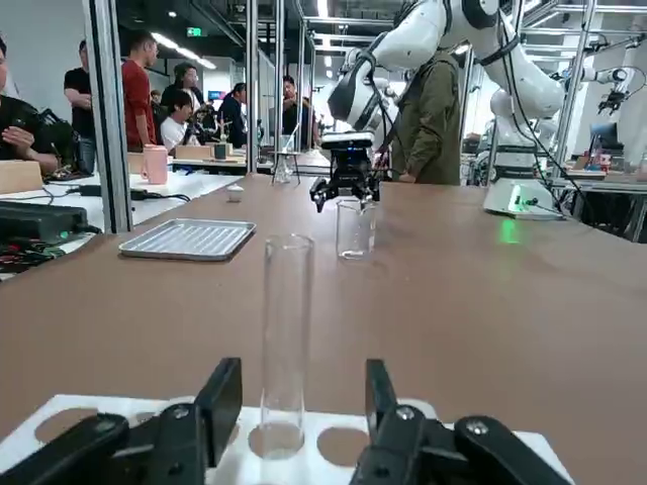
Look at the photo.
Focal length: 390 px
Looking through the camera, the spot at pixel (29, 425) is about 0.16 m away.
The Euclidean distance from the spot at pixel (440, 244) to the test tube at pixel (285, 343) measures 0.73 m.
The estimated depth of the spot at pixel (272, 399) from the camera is 0.16 m.
